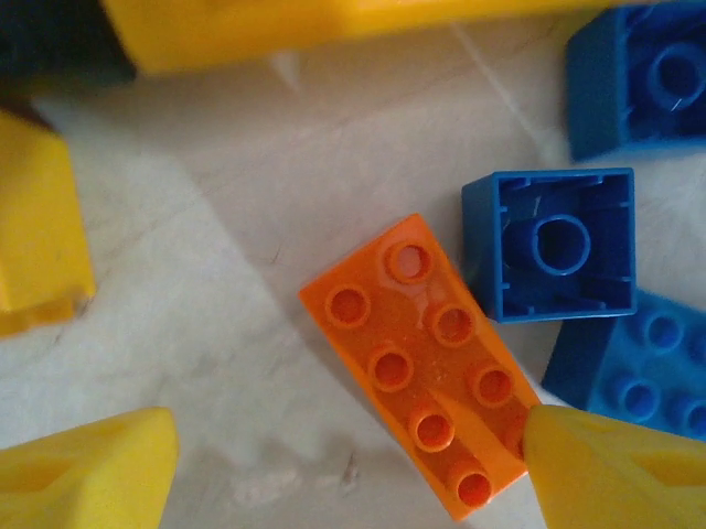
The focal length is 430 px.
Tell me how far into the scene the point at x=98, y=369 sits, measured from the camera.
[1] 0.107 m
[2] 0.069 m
[1] 0.107 m
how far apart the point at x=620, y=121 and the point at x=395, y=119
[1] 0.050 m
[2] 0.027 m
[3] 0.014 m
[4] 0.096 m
[1] 0.050 m
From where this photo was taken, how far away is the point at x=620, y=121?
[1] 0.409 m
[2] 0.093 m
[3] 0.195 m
[2] 0.093 m
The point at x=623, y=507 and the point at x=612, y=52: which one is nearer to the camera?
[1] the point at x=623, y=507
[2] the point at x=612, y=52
[1] the point at x=623, y=507
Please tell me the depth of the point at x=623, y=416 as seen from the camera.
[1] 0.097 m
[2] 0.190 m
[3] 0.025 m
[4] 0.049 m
[1] 0.097 m
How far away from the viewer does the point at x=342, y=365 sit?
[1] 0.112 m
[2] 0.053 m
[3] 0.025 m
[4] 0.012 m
[1] 0.112 m
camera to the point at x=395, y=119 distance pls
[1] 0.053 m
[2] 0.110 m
[2] 0.110 m
